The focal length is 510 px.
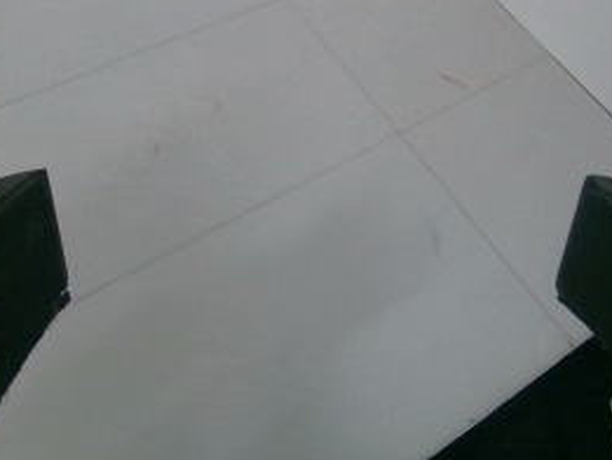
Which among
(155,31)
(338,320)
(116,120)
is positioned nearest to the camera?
(338,320)

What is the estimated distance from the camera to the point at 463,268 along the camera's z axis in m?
0.198

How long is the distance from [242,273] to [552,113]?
6.28 inches

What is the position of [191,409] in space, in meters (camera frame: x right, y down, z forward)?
(-0.038, 0.059, 0.163)

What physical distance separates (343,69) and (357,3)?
0.043 metres

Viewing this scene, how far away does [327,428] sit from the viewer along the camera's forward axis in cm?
16.7

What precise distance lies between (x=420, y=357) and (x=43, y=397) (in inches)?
5.02

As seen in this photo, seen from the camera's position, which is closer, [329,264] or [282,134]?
[329,264]

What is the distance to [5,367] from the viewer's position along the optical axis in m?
0.071

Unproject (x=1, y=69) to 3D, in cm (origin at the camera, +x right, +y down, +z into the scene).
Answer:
(-13.0, -6.9, 21.0)

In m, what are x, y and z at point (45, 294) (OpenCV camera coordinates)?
(-0.042, 0.010, 0.080)

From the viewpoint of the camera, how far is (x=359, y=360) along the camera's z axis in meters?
0.178

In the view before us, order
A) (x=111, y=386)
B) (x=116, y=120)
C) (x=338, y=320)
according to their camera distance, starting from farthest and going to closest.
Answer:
(x=116, y=120) > (x=338, y=320) > (x=111, y=386)

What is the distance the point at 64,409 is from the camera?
158mm

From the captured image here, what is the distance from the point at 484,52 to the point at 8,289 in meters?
0.237

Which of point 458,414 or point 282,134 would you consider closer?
point 458,414

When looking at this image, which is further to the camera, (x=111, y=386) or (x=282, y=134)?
(x=282, y=134)

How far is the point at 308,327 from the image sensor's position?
7.10 inches

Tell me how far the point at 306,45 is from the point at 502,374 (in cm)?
16.2

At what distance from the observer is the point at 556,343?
19.0cm

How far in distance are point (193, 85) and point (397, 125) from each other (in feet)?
0.296

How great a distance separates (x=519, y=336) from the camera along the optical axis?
0.190 m

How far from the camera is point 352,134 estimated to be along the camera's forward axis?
21.9 cm
